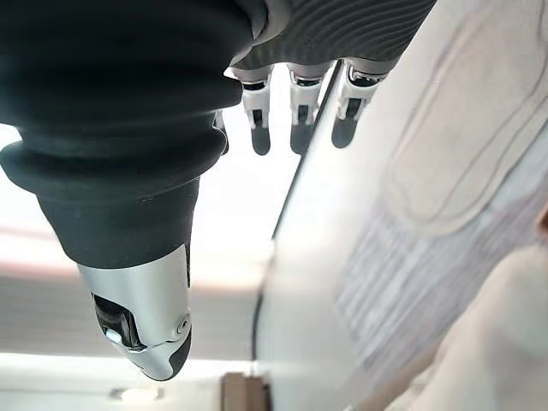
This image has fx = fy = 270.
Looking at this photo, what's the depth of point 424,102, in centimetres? ~95.1 cm
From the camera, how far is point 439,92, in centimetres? ~89.6 cm
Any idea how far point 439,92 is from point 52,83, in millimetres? ~1122 mm
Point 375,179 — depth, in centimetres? ~113.0 cm
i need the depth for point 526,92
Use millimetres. ~648 mm
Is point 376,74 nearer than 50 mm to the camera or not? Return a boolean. false
